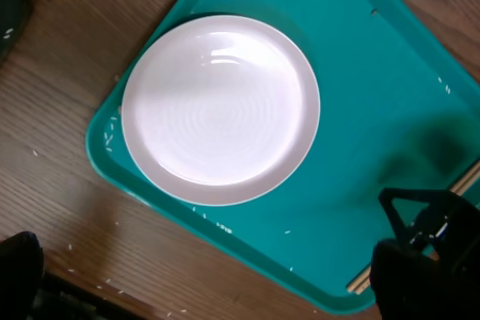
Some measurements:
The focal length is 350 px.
### Robot, how far forward along the tool axis is the tray at pixel (x=412, y=121) from your fingertips?
A: 137 mm
B: 268 mm
B

### how far is the hand from the white dish at pixel (x=222, y=100) at the finger tips
A: 119 mm
B: 249 mm
C: 57 mm
D: 521 mm
B

### Align with the tray at pixel (x=412, y=121): left or right?
A: left
B: right
B

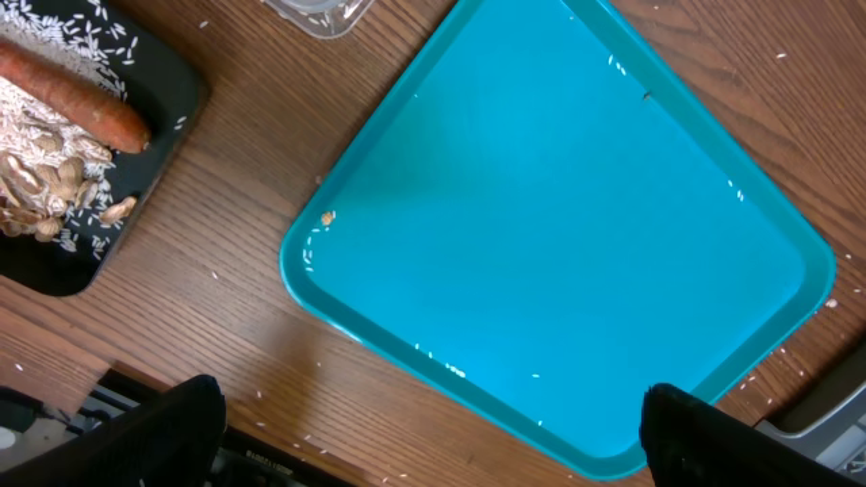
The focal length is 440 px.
### Robot, how far forward along the tool axis is the tray at pixel (x=566, y=256) from your fingertips?
A: 252 mm
B: 886 mm
C: 472 mm
D: 134 mm
A

### how far is the hand from the carrot at pixel (x=95, y=110) at the finger tips
A: 512 mm
B: 282 mm
B

### Align with the tray at pixel (x=566, y=256): left or right?
A: left
B: right
B

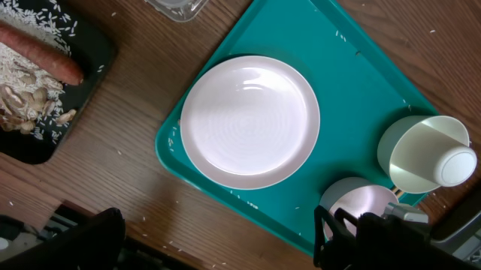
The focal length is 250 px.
### Robot, how far forward along the tool axis is the carrot at pixel (x=43, y=55) from your fingertips?
A: 1054 mm
B: 604 mm
C: 346 mm
D: 198 mm
D

### how far is the hand from the white dish at pixel (x=251, y=116) at the finger tips
A: 125 mm
B: 62 mm
C: 249 mm
C

### Align with the carrot at pixel (x=43, y=55): left or right?
A: right
B: left
B

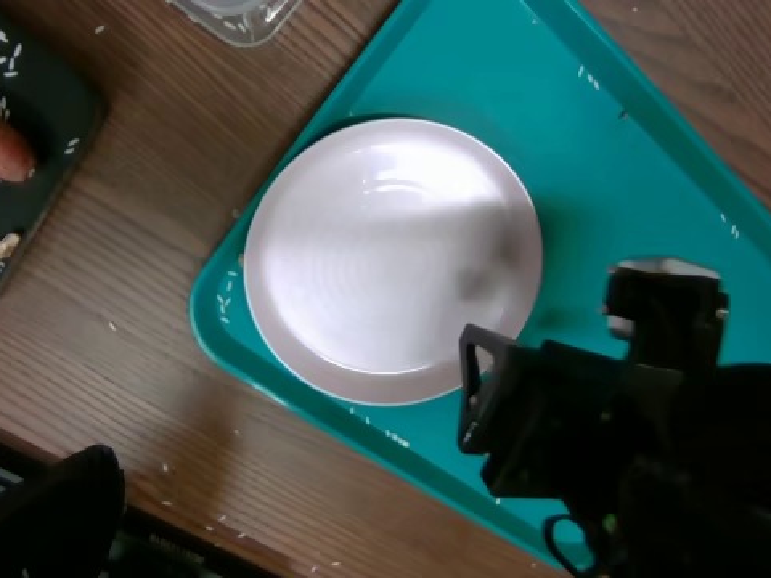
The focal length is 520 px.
### Robot, how far forward along the tool axis is the black tray at pixel (x=55, y=103) from your fingertips?
A: 497 mm
B: 47 mm
C: 227 mm
D: 104 mm
C

### how far is the hand from the plate at pixel (x=394, y=241) at the finger tips
A: 481 mm
B: 128 mm
C: 66 mm
D: 248 mm
D

### Align with the black tray at pixel (x=55, y=103): left or right?
A: left
B: right
A

